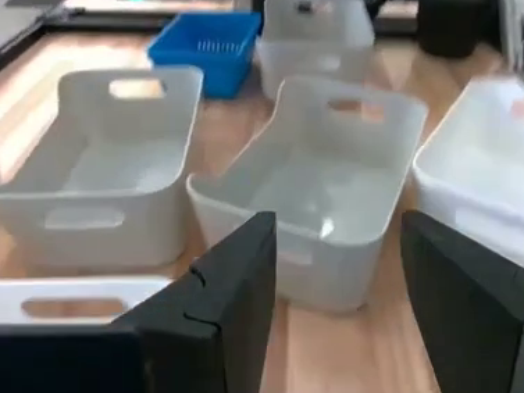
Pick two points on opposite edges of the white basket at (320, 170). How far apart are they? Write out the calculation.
Physical size ≈ 14.6 cm
Edges: (235, 159), (390, 212)
Size in pixels = √((390 - 235)² + (212 - 159)²) = 164 px
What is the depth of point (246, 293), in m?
0.07
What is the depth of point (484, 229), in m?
0.31
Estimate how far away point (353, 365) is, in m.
0.28
